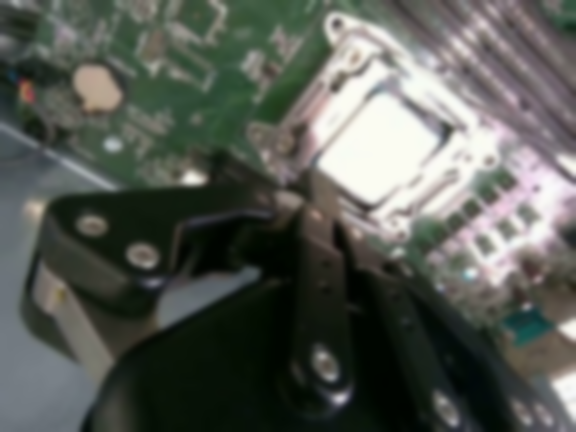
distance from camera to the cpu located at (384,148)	0.157 m
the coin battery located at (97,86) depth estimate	0.150 m
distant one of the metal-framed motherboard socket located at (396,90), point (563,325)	point (563,325)
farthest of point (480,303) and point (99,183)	point (480,303)
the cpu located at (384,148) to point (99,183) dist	0.137 m
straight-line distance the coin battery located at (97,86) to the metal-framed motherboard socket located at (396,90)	0.125 m
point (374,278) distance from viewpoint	0.096 m
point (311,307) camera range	0.074 m
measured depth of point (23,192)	0.151 m
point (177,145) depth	0.170 m
